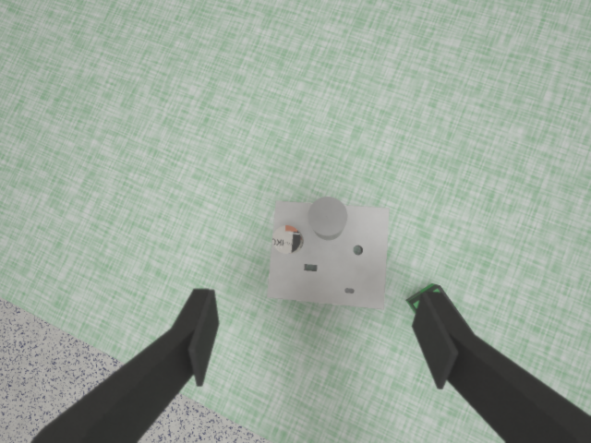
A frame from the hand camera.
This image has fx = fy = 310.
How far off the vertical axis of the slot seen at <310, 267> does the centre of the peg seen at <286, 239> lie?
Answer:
30 mm
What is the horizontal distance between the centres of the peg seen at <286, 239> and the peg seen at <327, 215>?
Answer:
37 mm
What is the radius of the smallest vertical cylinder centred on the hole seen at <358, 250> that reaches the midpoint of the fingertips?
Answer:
38 mm
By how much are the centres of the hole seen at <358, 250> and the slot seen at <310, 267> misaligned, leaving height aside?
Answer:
45 mm
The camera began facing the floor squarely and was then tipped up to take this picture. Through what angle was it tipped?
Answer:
9 degrees
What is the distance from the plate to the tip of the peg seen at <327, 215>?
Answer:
64 mm
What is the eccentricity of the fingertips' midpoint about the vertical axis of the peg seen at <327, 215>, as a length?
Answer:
48 mm
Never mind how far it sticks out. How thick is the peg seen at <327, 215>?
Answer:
28 mm
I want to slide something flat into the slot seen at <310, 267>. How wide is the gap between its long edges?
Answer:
6 mm
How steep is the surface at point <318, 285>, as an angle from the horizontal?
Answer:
0 degrees
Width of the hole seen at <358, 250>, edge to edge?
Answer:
9 mm
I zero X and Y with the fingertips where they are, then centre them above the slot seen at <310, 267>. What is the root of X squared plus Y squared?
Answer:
16 mm
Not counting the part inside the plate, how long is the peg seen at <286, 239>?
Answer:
26 mm
